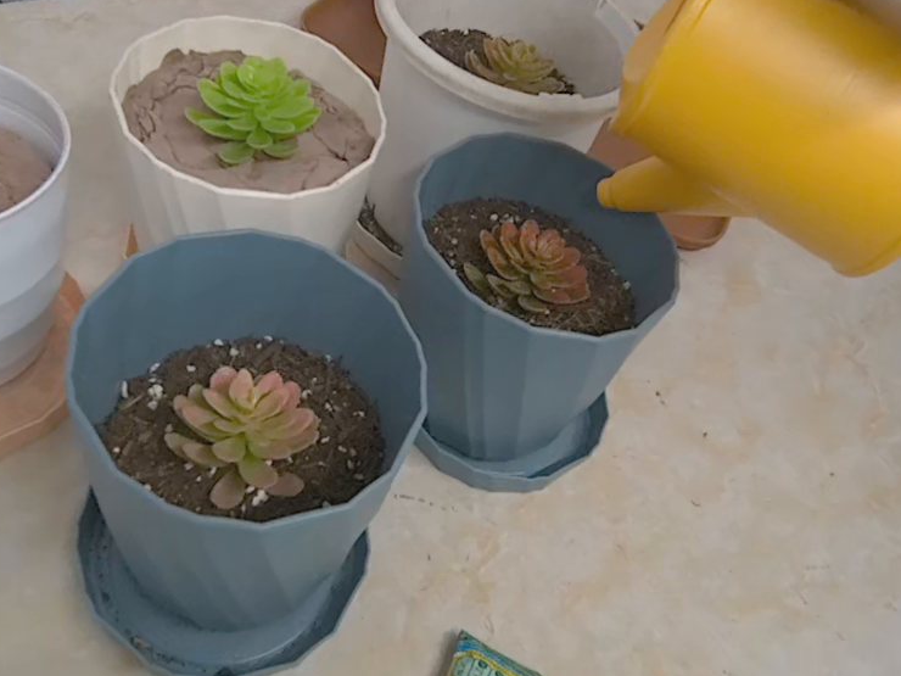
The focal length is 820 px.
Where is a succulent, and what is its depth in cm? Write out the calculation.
Pixel: (250, 419)
Edge pixels: (203, 467), (301, 402)
Apparent size = √((301 − 203)² + (467 − 402)²) = 118 px
Actual size ≈ 4.8 cm
Distance = focal length × actual size / apparent size = 820 × 4.8 / 118 = 33.4 cm
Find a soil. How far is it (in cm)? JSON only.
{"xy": [340, 464], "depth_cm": 34.2}
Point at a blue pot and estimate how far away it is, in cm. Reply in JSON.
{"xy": [210, 286], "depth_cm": 36.0}
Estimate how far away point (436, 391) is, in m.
0.42
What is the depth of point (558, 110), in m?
0.43
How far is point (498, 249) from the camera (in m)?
0.42
